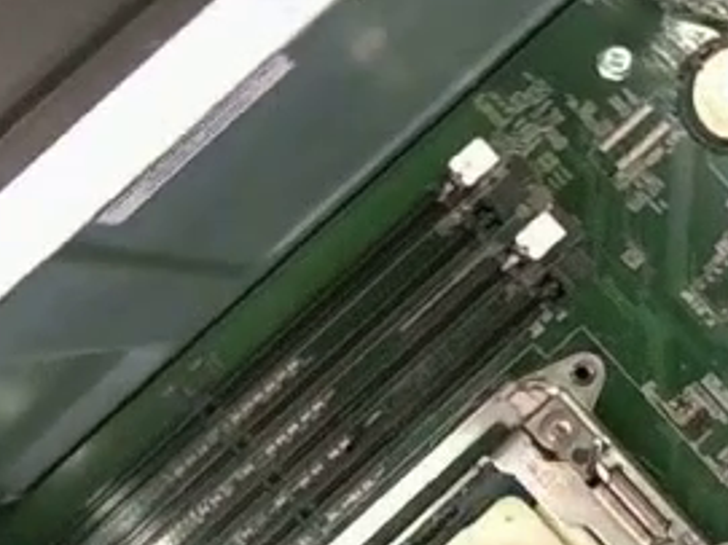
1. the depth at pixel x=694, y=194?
232 millimeters
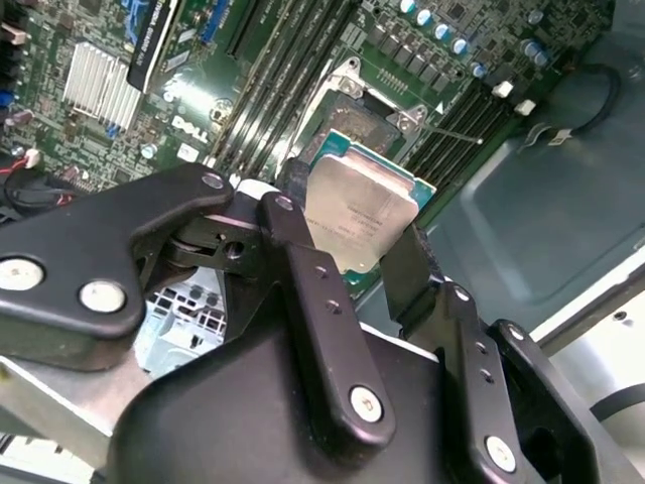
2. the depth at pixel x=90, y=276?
62 millimeters
